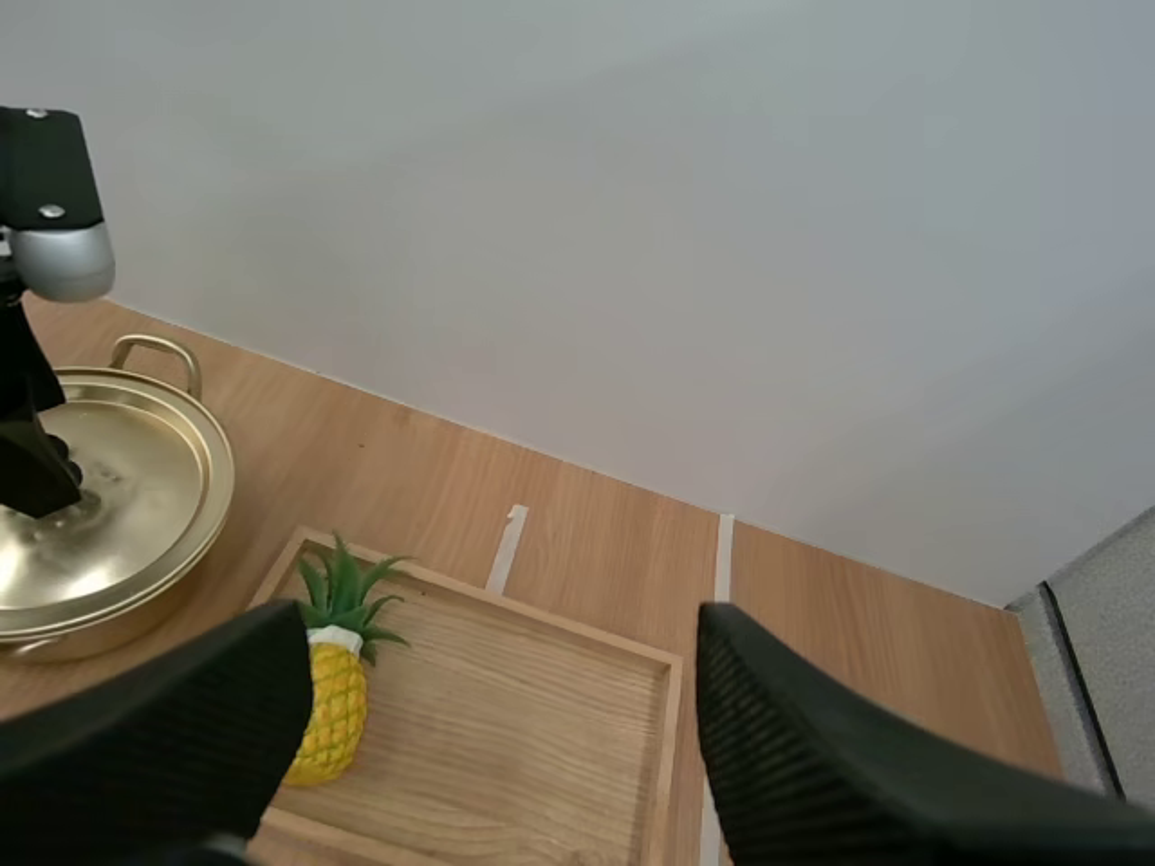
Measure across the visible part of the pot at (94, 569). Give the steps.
Real size: about 17.8 cm
Edge pixels: (117, 343), (117, 644)
Size in the image = 644 - 343 = 301 px
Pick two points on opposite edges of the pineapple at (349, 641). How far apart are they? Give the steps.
Real size: about 10.7 cm
Edge pixels: (341, 771), (355, 562)
Size in the image = sqrt((355 - 341)^2 + (771 - 562)^2) = 209 px
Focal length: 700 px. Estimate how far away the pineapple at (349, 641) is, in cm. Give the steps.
Distance = focal length * real size / size in the image = 700 * 10.7 / 209 = 35.8 cm
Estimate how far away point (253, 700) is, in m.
0.10
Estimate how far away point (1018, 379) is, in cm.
43.3
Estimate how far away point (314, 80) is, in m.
0.39
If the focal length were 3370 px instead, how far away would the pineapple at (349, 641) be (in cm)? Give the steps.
Distance = focal length * real size / size in the image = 3370 * 10.7 / 209 = 172.5 cm
